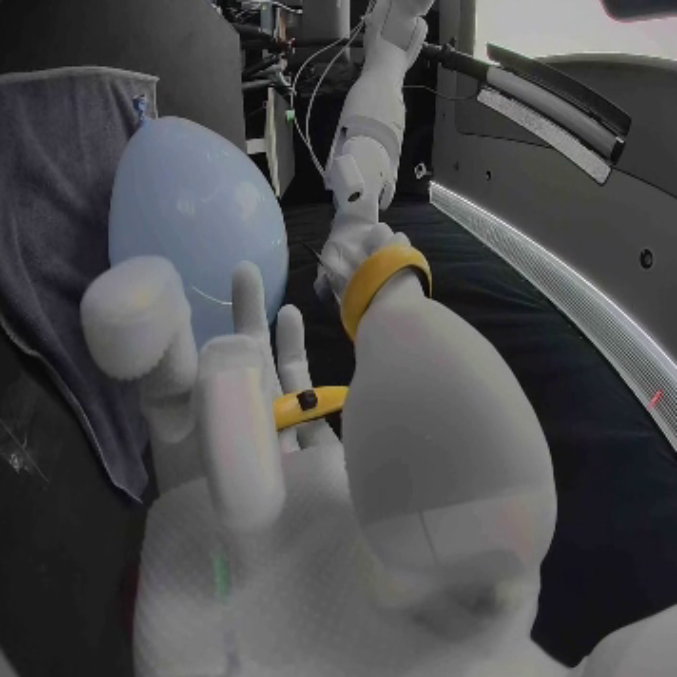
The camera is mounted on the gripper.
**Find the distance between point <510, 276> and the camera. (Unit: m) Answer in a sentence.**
From the viewpoint of this photo, point <510, 276> is 1.53 m away.

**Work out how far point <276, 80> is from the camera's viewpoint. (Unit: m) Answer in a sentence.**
Measured from the camera, point <276, 80> is 1.13 m away.

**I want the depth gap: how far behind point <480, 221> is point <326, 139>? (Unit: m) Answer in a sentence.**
Measured from the camera, point <326, 139> sits behind point <480, 221> by 0.31 m.

